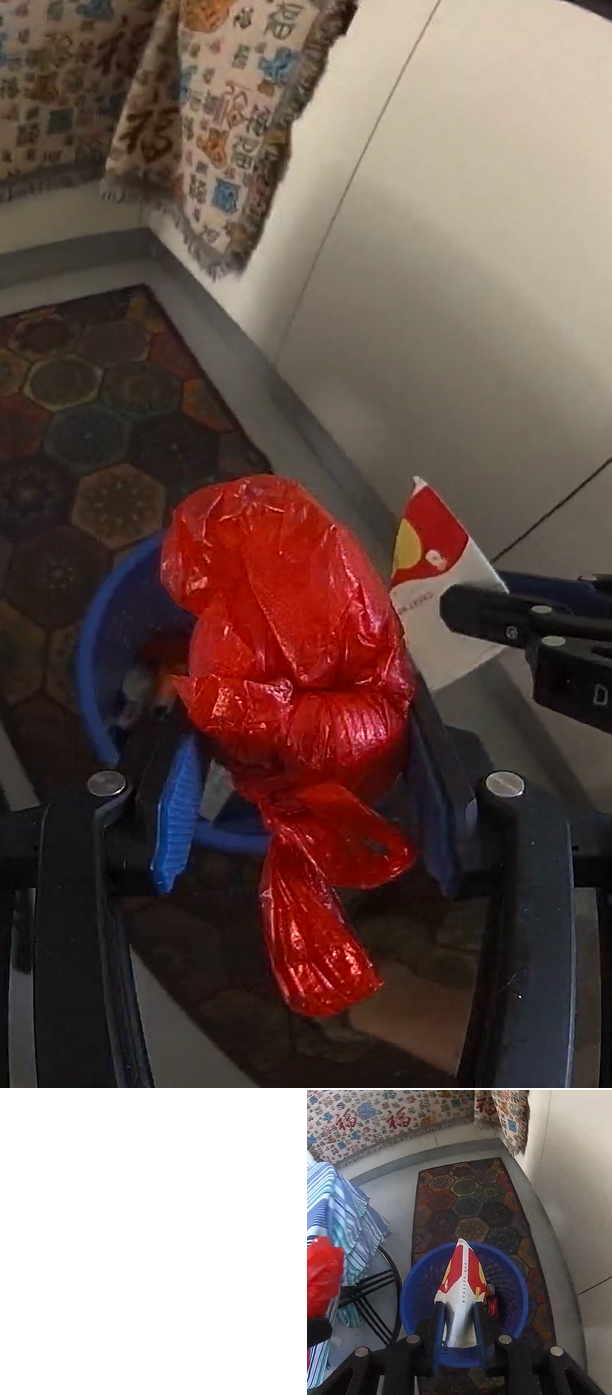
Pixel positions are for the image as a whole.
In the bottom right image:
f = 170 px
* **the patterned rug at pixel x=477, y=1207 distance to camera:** 0.722 m
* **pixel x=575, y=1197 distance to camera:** 0.359 m
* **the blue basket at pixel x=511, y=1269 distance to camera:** 0.326 m
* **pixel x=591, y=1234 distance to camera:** 0.322 m
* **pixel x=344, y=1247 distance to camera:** 0.306 m
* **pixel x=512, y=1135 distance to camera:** 0.549 m
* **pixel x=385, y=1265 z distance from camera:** 0.650 m
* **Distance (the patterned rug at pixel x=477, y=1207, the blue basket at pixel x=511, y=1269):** 0.446 m
